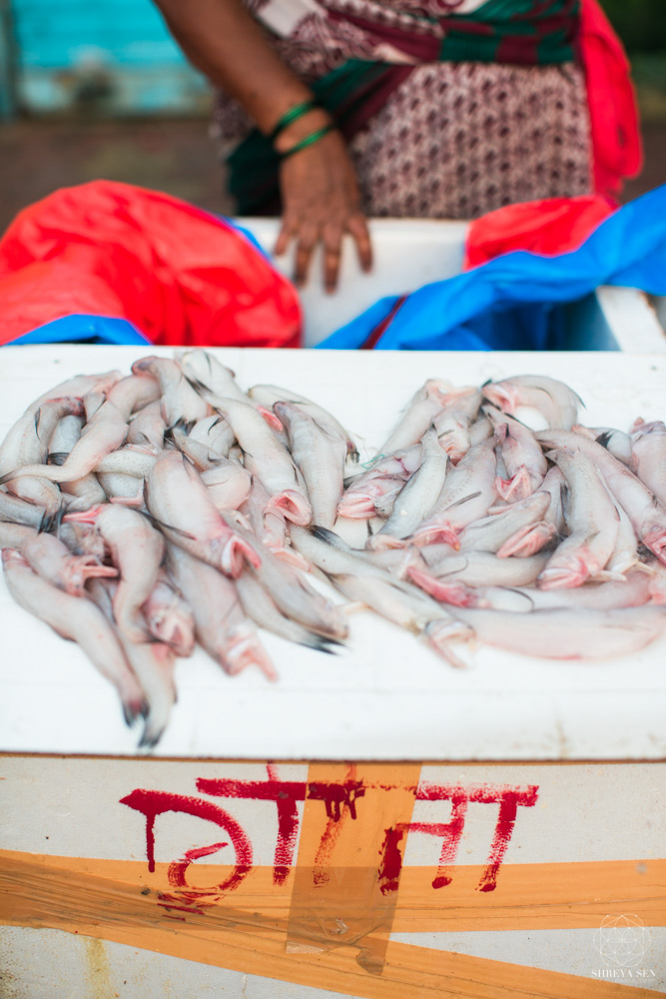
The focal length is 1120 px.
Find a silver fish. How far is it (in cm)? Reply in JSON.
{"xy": [382, 593], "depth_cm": 97.9}
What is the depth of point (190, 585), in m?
0.968
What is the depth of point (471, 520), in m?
1.038
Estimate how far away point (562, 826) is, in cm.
99.9
